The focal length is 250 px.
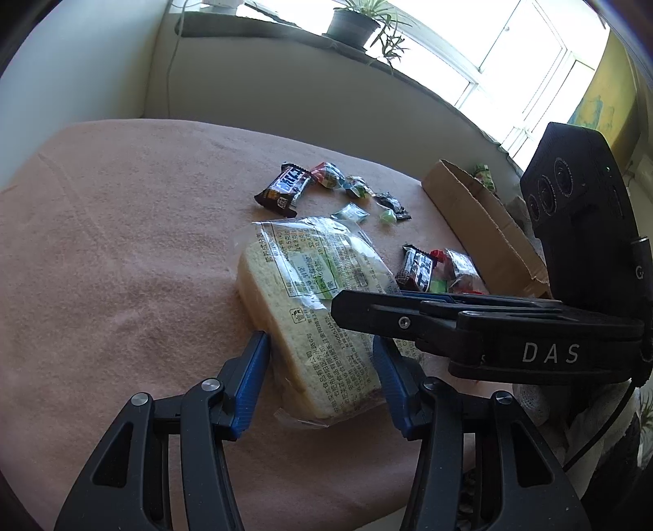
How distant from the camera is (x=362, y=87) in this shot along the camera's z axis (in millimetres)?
571

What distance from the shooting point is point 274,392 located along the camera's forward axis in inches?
4.65

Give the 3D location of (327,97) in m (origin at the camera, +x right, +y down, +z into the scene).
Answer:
(0.015, -0.490, 0.584)

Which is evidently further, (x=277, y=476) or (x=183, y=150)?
(x=183, y=150)

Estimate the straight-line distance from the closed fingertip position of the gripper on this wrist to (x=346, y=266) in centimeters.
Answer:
4.0

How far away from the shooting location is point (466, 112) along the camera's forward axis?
133.2 centimetres

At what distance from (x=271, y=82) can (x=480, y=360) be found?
0.723 meters

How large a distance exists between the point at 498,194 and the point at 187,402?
1.375 metres

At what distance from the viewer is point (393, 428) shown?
127mm

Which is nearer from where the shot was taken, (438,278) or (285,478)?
(285,478)

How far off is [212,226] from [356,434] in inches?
6.63

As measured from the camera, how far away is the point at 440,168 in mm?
347

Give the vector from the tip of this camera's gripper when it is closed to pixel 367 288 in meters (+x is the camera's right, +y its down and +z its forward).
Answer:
(0.025, -0.025, 0.005)

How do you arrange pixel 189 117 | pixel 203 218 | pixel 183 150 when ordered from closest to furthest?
pixel 203 218
pixel 183 150
pixel 189 117

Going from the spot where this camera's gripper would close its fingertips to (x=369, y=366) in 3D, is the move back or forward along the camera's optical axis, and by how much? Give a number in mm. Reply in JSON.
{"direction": "back", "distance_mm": 21}

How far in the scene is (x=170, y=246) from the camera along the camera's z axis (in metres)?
0.146

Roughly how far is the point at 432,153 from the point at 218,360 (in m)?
0.946

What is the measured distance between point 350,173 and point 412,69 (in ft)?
4.688

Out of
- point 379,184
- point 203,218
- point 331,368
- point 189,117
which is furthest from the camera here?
point 189,117

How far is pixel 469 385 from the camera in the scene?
0.168m

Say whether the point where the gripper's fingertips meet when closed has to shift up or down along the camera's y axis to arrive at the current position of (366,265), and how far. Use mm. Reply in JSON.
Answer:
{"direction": "up", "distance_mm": 38}

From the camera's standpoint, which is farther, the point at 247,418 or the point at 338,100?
the point at 338,100

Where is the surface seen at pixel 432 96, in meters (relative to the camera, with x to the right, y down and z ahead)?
(0.355, -0.559, 0.604)

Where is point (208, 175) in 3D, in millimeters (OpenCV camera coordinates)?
(-107, -90, 206)

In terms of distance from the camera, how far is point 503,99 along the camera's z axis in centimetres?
119.3

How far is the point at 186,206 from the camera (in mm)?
173

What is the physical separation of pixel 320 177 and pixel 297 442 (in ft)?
0.783
